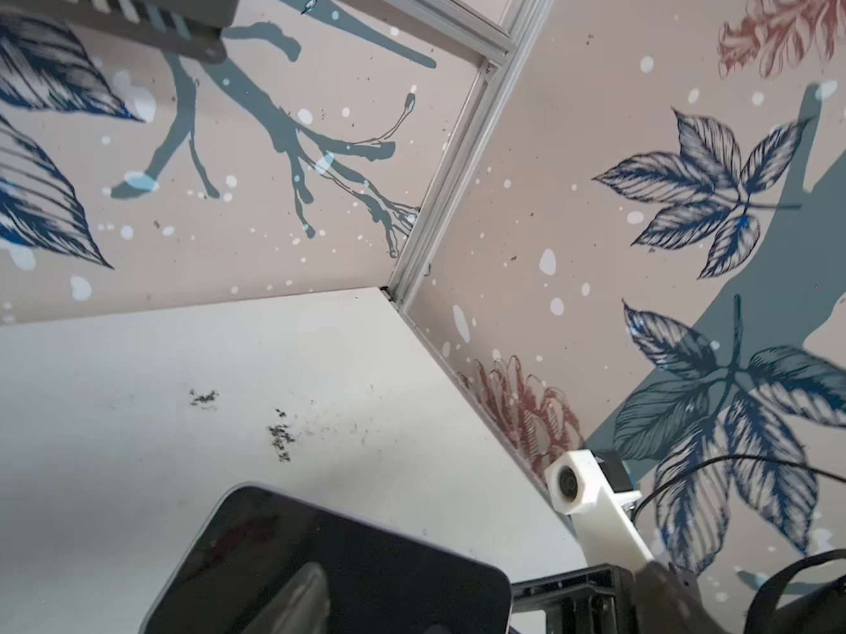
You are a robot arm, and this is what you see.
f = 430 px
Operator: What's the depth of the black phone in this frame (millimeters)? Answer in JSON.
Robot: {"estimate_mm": 189}
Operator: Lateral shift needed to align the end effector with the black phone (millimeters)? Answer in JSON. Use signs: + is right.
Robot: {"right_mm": -26}
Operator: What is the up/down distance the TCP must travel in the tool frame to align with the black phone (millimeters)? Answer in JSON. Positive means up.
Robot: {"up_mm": -95}
